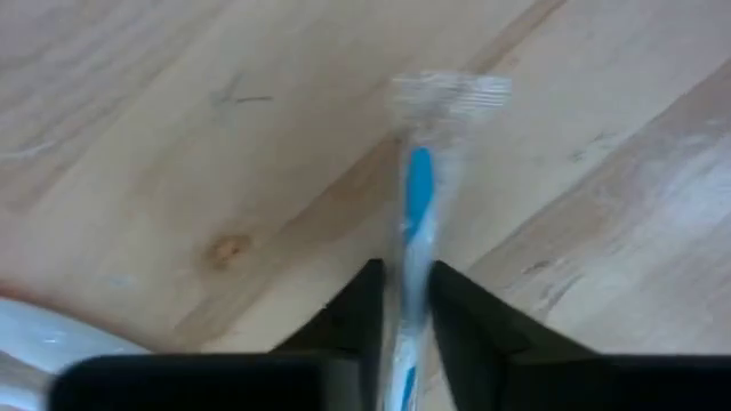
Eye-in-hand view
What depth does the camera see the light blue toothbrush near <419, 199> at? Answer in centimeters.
approximately 8.9 cm

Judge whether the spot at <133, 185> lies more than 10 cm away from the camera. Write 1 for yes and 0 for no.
0

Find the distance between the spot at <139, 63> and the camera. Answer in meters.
approximately 0.074 m

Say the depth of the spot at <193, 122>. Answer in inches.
approximately 3.1 in

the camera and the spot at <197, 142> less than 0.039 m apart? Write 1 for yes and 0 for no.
0

